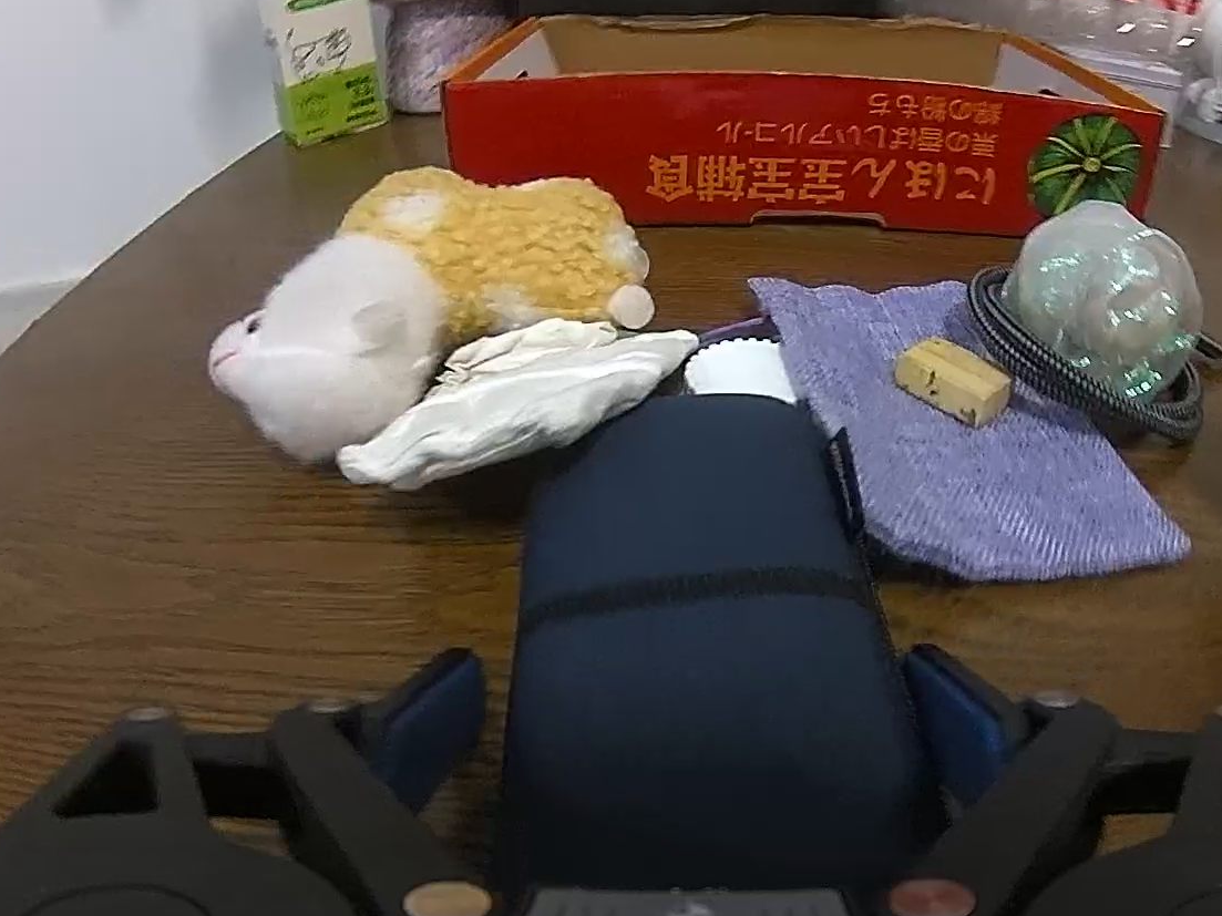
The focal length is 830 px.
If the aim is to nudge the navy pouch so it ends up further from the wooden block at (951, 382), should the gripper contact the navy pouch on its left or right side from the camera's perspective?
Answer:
right
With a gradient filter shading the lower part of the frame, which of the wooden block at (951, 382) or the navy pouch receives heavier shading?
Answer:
the navy pouch
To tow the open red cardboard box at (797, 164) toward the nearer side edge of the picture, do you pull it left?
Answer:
no
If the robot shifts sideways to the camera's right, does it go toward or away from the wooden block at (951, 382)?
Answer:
toward
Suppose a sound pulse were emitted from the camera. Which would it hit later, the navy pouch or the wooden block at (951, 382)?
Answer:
the wooden block
